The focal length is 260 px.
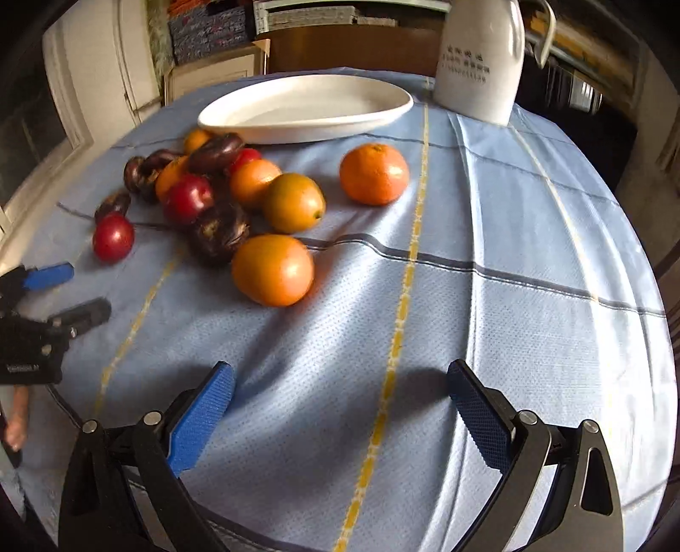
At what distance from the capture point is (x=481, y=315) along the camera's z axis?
0.129m

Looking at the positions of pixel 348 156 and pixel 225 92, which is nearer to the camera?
pixel 348 156

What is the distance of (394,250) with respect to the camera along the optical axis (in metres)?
0.154

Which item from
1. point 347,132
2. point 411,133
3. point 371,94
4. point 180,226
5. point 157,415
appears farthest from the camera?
point 371,94

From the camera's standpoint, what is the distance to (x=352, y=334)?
125mm

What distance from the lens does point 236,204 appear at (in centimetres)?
14.6

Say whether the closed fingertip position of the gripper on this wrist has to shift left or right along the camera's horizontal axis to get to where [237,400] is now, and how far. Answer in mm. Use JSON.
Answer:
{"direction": "left", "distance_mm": 49}

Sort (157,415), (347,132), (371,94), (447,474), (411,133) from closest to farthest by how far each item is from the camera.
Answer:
1. (157,415)
2. (447,474)
3. (347,132)
4. (411,133)
5. (371,94)

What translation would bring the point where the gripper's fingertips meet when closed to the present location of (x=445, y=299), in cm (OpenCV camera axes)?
(5.5, -3.1, 0.6)

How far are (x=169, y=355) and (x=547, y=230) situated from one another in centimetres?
28.6

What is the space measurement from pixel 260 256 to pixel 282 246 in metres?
0.011

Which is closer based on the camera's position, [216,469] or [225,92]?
[216,469]

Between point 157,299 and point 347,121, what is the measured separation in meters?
0.195

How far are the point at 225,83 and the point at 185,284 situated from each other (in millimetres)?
662

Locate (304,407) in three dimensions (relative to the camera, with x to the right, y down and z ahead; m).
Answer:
(-0.016, 0.052, 0.105)

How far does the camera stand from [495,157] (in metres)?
0.230

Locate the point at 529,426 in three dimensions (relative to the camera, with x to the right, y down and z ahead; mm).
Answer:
(58, 43, 57)

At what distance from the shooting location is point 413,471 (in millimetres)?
87

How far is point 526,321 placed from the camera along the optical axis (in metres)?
0.126

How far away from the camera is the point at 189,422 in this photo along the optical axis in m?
0.067

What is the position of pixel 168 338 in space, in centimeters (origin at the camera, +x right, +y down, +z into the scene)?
(-9.8, 2.8, 12.2)

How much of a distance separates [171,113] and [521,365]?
0.673 m

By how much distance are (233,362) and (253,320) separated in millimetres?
25

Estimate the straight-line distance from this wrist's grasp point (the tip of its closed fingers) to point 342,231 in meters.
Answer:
0.079

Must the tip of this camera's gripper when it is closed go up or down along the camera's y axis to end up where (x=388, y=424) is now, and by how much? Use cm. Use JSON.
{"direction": "down", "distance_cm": 2.2}

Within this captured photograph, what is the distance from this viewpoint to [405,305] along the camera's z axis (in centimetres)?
13.4

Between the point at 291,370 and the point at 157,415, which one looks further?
the point at 291,370
